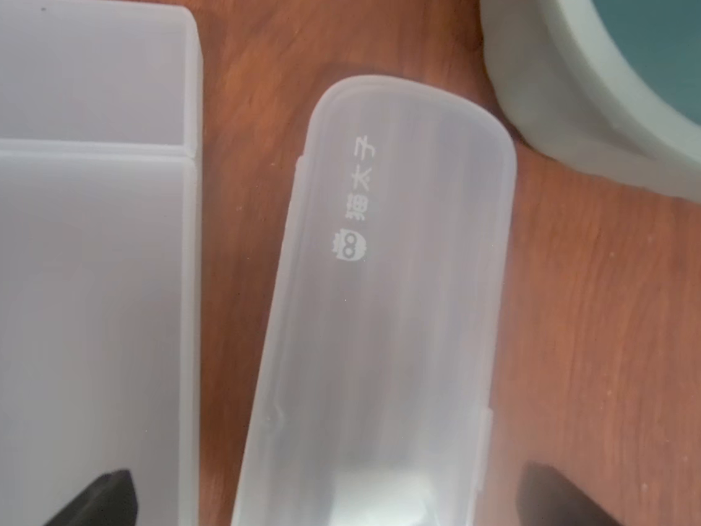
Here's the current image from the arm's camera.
### What is the box at column 537, row 59's position relative to the fingertips, in the tool frame?
A) 5.6 centimeters to the right, then 7.9 centimeters down, then 5.9 centimeters forward
B) 5.6 centimeters to the left, then 7.9 centimeters up, then 5.9 centimeters forward
C) 5.6 centimeters to the right, then 7.9 centimeters up, then 5.9 centimeters forward
D) 5.6 centimeters to the left, then 7.9 centimeters down, then 5.9 centimeters forward
C) 5.6 centimeters to the right, then 7.9 centimeters up, then 5.9 centimeters forward

